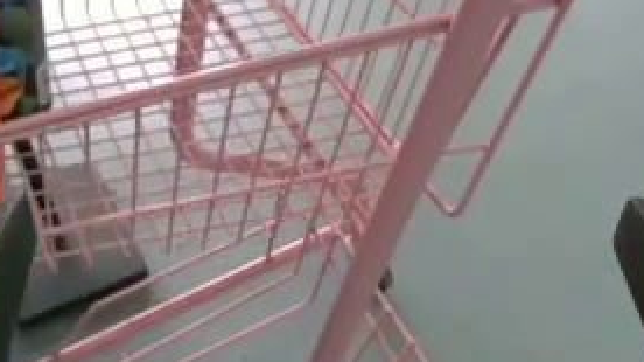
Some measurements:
Could you estimate how far the spot at [416, 276] is from the camera? Roughly is fine. Tell me briefly. Answer: The spot at [416, 276] sits 1.3 m from the camera.
Camera-to-spot at [269, 318] range? Roughly is fine. Answer in a sentence. Answer: The range from the camera to the spot at [269, 318] is 1.2 m.
How far away does the spot at [577, 360] sit from the point where this was shot? Roughly is fine. Answer in a sentence. Answer: Judging by eye, the spot at [577, 360] is 1.2 m from the camera.
What depth does the camera see the spot at [551, 332] at? Roughly is fine. Answer in a sentence. Answer: Seen from the camera, the spot at [551, 332] lies at a depth of 1.2 m.
Between the spot at [551, 332] and the spot at [416, 276], how far is it? Roughly is fine. Answer in a sentence. Answer: The direct distance between the spot at [416, 276] and the spot at [551, 332] works out to 0.2 m.
Next, the distance between the spot at [577, 360] and the spot at [269, 318]. Roughly is fine. Answer in a sentence. Answer: The direct distance between the spot at [577, 360] and the spot at [269, 318] works out to 0.5 m.
